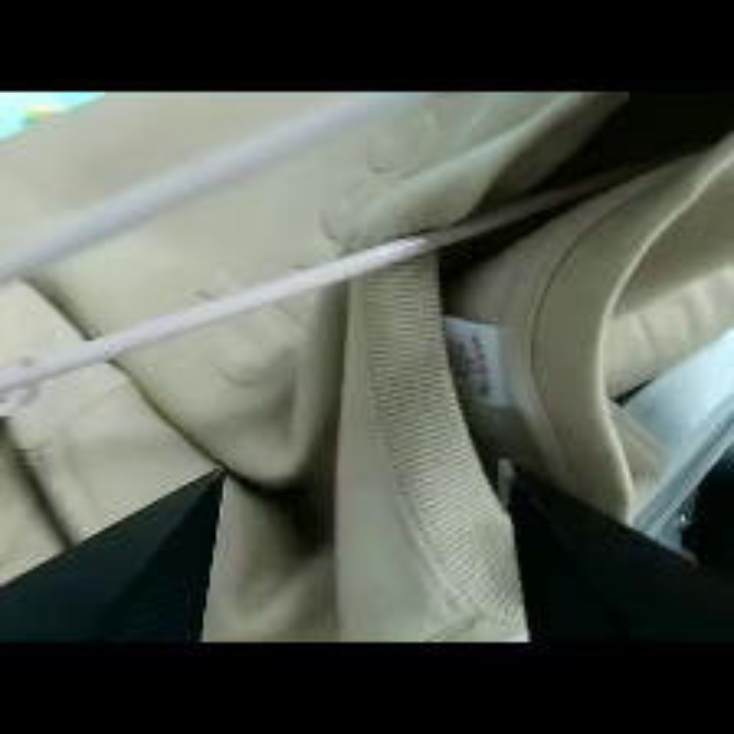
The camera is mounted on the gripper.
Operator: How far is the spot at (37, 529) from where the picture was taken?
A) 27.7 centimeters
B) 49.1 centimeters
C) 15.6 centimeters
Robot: A)
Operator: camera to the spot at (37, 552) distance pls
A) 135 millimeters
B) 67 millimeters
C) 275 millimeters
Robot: C)
